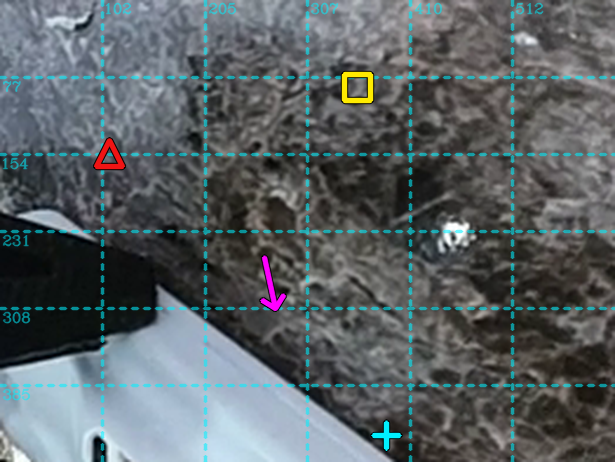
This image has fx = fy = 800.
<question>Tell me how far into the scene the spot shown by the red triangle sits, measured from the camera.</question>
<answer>13.1 centimeters.</answer>
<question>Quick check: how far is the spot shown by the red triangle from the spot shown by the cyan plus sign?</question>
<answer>6.7 centimeters.</answer>
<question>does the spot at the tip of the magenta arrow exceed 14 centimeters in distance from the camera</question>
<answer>No.</answer>
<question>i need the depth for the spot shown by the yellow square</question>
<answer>9.0 centimeters.</answer>
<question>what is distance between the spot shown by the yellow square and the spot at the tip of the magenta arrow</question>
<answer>3.4 centimeters.</answer>
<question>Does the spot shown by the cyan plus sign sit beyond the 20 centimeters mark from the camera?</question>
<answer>No.</answer>
